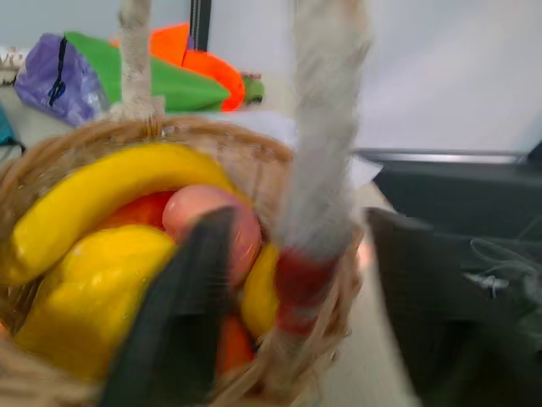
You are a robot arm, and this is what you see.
Which one's nearer, the surface at (50, 62) or the surface at (49, 348)? Tell me briefly. Answer: Going with the surface at (49, 348).
how far away is the surface at (174, 156) from the surface at (237, 146)
Answer in cm. Tell me briefly. Answer: Approximately 5.5 cm.
Let me know the depth of the surface at (174, 156). Answer in cm. Tell me briefly. Answer: 22.8 cm.
ok so the surface at (237, 146) and the surface at (174, 219), which one is further away from the camera in this shot
Tell me briefly. Answer: The surface at (237, 146), by depth.
Depth check: is the surface at (47, 114) in front of the surface at (302, 130) from the camera's point of view? Answer: Nope
